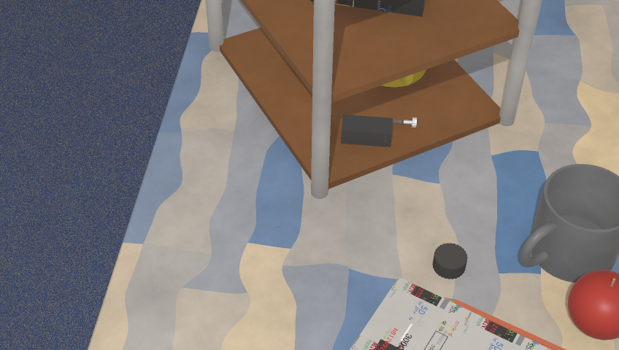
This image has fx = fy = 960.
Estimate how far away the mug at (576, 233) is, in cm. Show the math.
Physical span: about 12.2 cm
Endpoints: (560, 279), (600, 167)
Span in pixels = sqrt((600 - 560)^2 + (279 - 167)^2) = 119 px
Depth = focal length * physical span / span in pixels = 960 * 12.2 / 119 = 98.4 cm
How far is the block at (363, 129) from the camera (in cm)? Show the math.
Physical span: about 5.7 cm
Endpoints: (341, 128), (391, 132)
Span in pixels = sqrt((391 - 341)^2 + (132 - 128)^2) = 50 px
Depth = focal length * physical span / span in pixels = 960 * 5.7 / 50 = 109.4 cm
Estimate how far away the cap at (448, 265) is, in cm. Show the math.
Physical span: about 3.7 cm
Endpoints: (446, 278), (453, 244)
Span in pixels = sqrt((453 - 446)^2 + (278 - 244)^2) = 35 px
Depth = focal length * physical span / span in pixels = 960 * 3.7 / 35 = 101.5 cm
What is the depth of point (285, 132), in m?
1.112
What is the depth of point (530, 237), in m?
0.936
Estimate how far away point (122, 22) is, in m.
2.374
